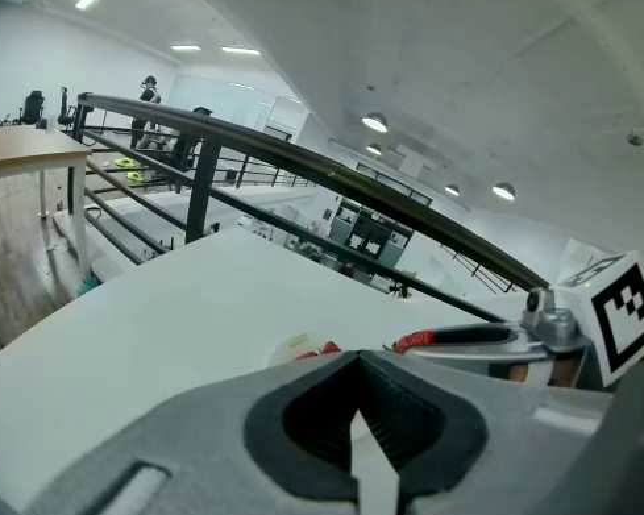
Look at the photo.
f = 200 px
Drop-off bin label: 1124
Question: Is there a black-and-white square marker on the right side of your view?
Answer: Yes, there is.

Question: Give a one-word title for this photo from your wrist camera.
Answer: Workspace

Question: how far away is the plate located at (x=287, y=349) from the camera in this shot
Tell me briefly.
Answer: 0.24 metres from the camera.

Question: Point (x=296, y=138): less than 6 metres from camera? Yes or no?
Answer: Yes

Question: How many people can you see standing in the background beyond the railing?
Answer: One person

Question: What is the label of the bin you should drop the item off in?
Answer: 1124

